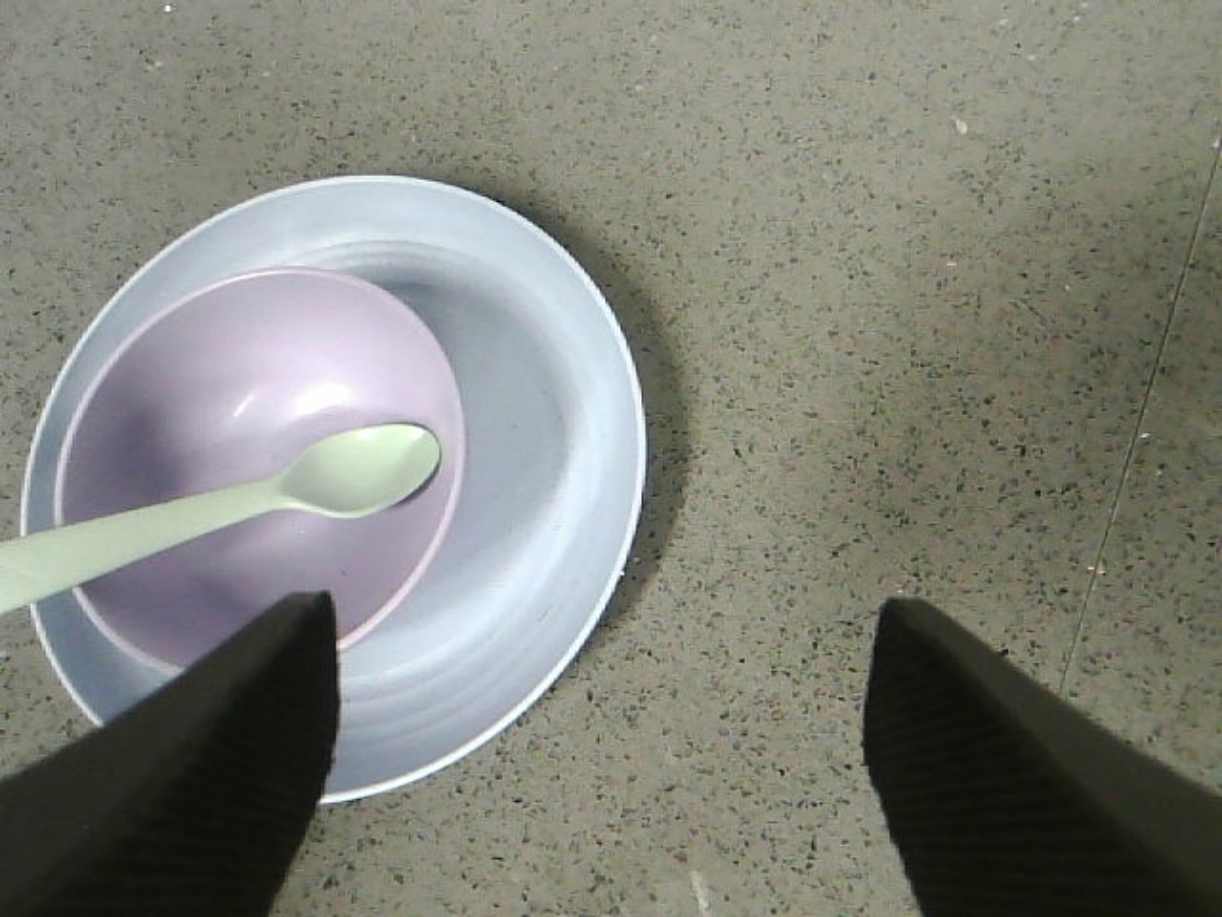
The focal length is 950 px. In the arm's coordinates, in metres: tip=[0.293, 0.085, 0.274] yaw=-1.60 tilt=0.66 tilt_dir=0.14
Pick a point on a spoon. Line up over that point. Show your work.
Spoon: pixel (358, 472)
Spot straight below the gripper: (680, 683)
Offset right in the image: about -0.112 m
Offset up in the image: about 0.070 m
Image right, in the arm's axes = (cos(yaw), sin(yaw)) = (cos(-1.60), sin(-1.60)) = (-0.029, -1.000)
Image up, in the arm's axes = (-sin(yaw), cos(yaw)) = (1.000, -0.029)
Move = offset right * image right + offset up * image up = -0.112 * (-0.029, -1.000) + 0.070 * (1.000, -0.029) = (0.073, 0.110) m
Goal = tip + move = (0.293, 0.085) + (0.073, 0.110) = (0.366, 0.195) m
Length of the move = sqrt(0.073^2 + 0.110^2) = 0.132 m
Lined up already (within 0.02 m)? 0.132 >= 0.02, so no
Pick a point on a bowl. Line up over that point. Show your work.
Bowl: pixel (506, 602)
Spot straight below the gripper: (680, 683)
Offset right in the image: about -0.060 m
Offset up in the image: about 0.026 m
Image right, in the arm's axes = (cos(yaw), sin(yaw)) = (cos(-1.60), sin(-1.60)) = (-0.029, -1.000)
Image up, in the arm's axes = (-sin(yaw), cos(yaw)) = (1.000, -0.029)
Move = offset right * image right + offset up * image up = -0.060 * (-0.029, -1.000) + 0.026 * (1.000, -0.029) = (0.028, 0.059) m
Goal = tip + move = (0.293, 0.085) + (0.028, 0.059) = (0.321, 0.144) m
Length of the move = sqrt(0.028^2 + 0.059^2) = 0.065 m
Lined up already (within 0.02 m)? 0.065 >= 0.02, so no
